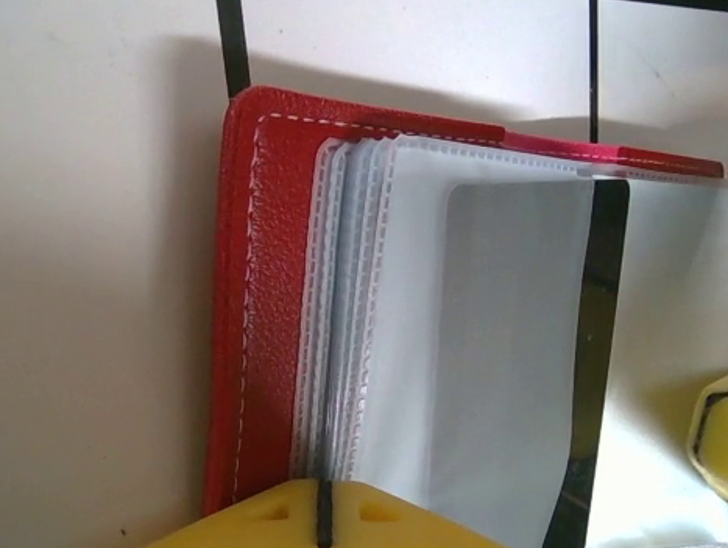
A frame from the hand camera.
- Between the point at [530, 67] and the point at [89, 110], which is nearer the lens?
- The point at [89, 110]
- Find the distance between the point at [303, 406] and the camera.
- 86 millimeters
- Which is the more distant of the point at [66, 402] and the point at [502, 47]?
- The point at [502, 47]
- Determine the additional camera distance of the point at [571, 462] over the point at [398, 141].
- 38 millimeters
- Taking depth into account, what's the distance between the point at [303, 406] and the point at [530, 67]?
- 89 millimeters
